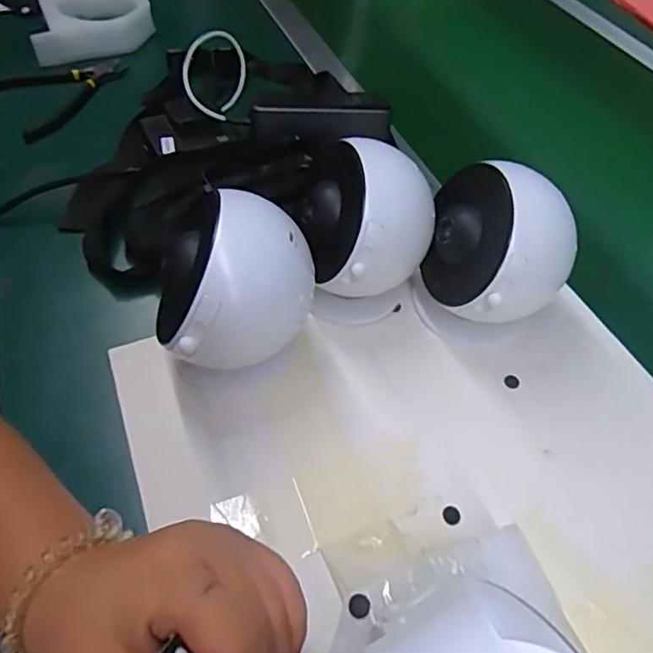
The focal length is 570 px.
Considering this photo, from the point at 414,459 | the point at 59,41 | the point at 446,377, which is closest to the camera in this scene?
the point at 414,459

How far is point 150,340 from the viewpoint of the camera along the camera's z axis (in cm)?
40.6

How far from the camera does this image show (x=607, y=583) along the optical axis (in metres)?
0.327

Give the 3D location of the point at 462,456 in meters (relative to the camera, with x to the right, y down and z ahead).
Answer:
(0.087, 0.082, 0.368)

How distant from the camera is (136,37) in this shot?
657 millimetres

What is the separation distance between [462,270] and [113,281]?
0.263 metres

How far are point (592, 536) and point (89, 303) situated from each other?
375 mm

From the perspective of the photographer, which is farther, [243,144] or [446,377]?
[243,144]

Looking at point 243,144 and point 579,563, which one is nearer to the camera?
point 579,563

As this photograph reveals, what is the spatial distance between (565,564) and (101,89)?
1.980 ft

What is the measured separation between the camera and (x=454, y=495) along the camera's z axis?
352 mm

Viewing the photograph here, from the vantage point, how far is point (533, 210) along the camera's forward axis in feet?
1.126

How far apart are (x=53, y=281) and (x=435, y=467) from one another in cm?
31.8

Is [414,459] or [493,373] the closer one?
[414,459]

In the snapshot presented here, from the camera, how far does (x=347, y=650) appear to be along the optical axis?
0.270 metres

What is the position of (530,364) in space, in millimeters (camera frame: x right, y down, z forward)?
(147, 27, 407)

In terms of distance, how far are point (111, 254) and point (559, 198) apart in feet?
1.099

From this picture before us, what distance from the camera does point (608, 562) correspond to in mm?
333

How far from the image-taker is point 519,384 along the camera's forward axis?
399mm

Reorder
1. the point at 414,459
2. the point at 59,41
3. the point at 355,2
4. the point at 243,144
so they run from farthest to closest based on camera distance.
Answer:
the point at 355,2 > the point at 59,41 > the point at 243,144 > the point at 414,459

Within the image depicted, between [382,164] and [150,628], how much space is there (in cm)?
27.2

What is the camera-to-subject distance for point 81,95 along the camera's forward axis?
0.587 m

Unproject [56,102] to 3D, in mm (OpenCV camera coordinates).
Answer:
(-286, -238, 588)
